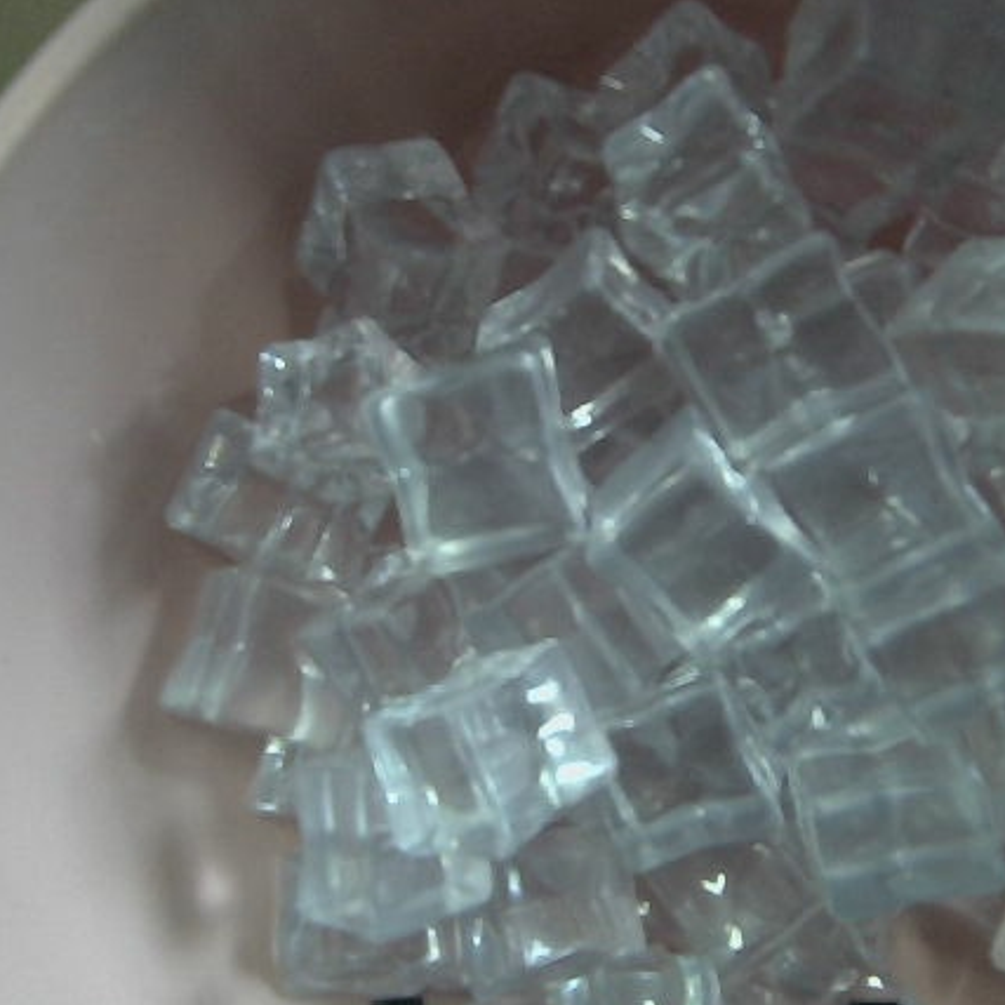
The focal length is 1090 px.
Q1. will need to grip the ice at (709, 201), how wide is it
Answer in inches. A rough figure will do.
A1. Best guess: 1 inch.

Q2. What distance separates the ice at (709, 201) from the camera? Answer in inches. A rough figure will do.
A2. The depth is 5 inches.

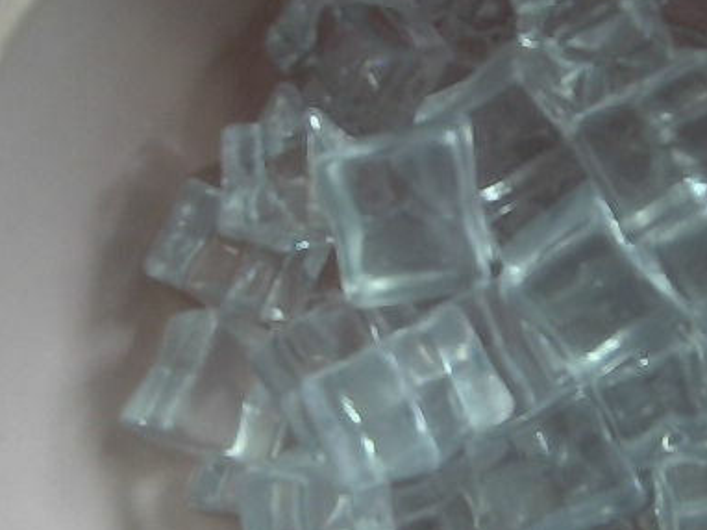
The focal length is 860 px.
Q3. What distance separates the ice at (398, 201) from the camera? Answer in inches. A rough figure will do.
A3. The depth is 5 inches.

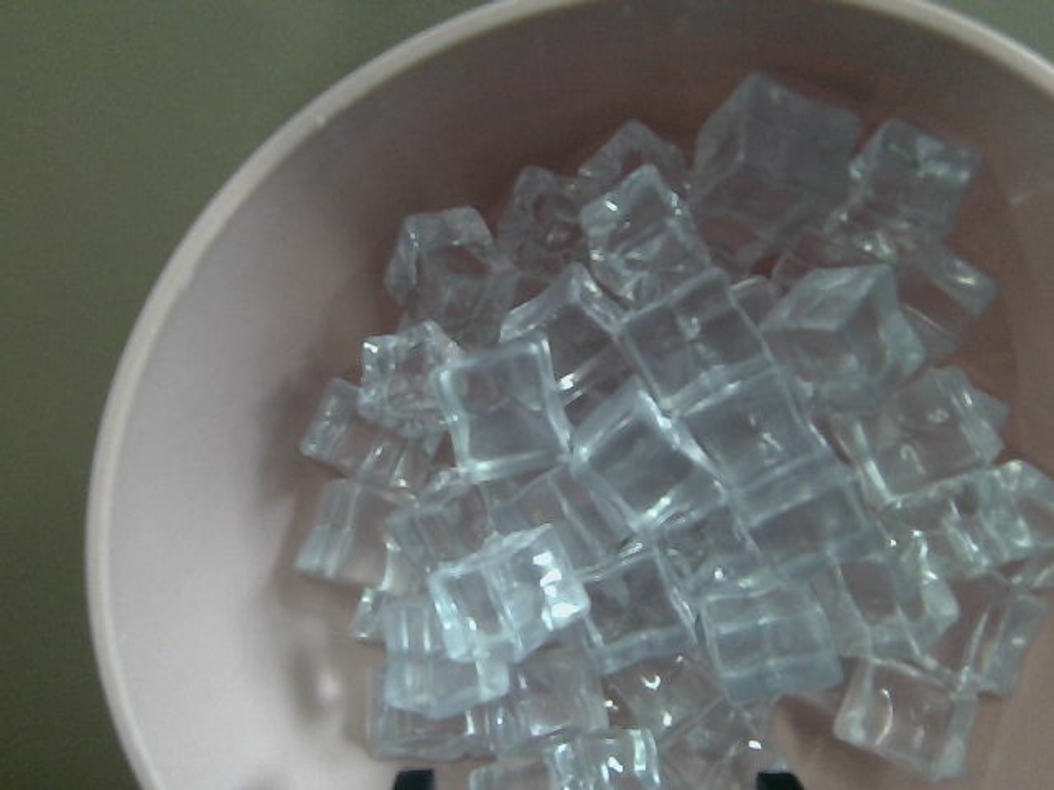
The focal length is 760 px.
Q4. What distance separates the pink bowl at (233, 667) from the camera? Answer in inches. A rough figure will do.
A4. The depth is 6 inches.

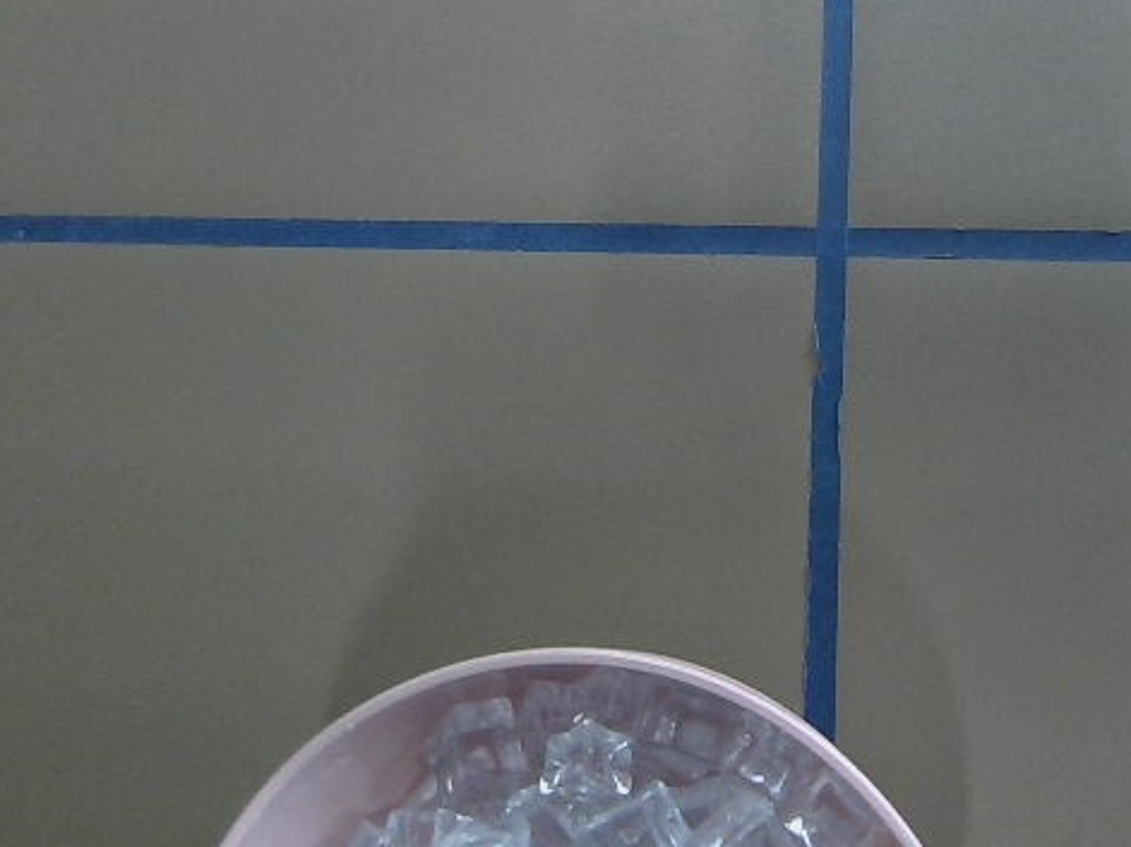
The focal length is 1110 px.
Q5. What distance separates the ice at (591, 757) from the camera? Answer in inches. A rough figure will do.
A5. The depth is 12 inches.

